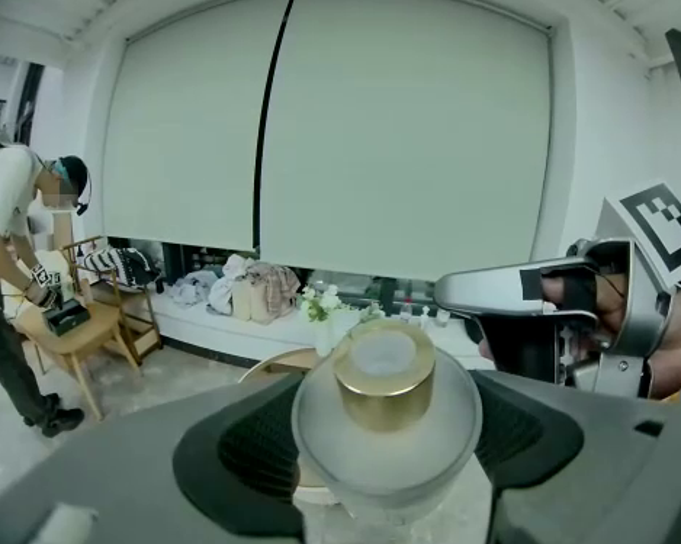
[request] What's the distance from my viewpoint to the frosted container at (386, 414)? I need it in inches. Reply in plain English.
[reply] 2.9 inches from the camera.
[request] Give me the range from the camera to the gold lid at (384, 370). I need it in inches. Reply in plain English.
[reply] 3.1 inches.
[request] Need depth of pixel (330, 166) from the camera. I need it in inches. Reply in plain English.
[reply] Somewhere near 46.2 inches.
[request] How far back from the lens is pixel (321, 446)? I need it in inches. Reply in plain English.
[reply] 3.1 inches, roughly.
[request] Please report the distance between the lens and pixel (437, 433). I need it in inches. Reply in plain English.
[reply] Roughly 2.8 inches.
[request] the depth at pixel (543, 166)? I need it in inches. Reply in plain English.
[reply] About 36.1 inches from the camera.
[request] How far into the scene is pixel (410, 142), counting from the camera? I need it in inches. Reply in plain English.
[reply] That's 41.6 inches.
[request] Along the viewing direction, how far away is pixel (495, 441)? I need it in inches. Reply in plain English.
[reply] 2.6 inches, roughly.
